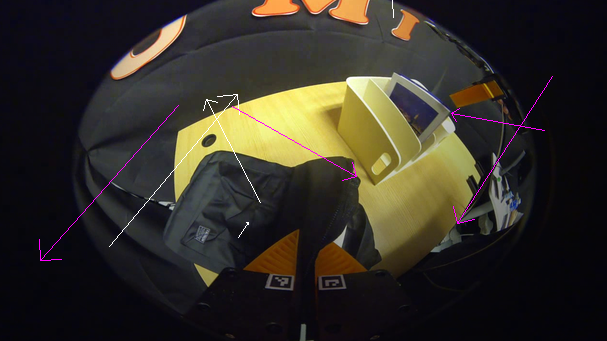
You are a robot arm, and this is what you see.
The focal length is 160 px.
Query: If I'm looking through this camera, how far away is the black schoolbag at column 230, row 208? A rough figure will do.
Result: Close to 12 inches.
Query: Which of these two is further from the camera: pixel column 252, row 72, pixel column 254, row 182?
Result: Pixel column 252, row 72 is deeper.
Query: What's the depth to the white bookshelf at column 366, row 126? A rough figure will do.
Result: Looks like 12 inches.
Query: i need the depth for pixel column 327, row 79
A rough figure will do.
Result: Close to 21 inches.
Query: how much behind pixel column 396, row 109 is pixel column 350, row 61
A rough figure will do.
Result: by 6 inches
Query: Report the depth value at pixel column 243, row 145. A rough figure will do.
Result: I'd say 17 inches.
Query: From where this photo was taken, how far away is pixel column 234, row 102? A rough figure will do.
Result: 19 inches.
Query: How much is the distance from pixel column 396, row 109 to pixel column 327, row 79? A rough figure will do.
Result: I'd say 15 inches.
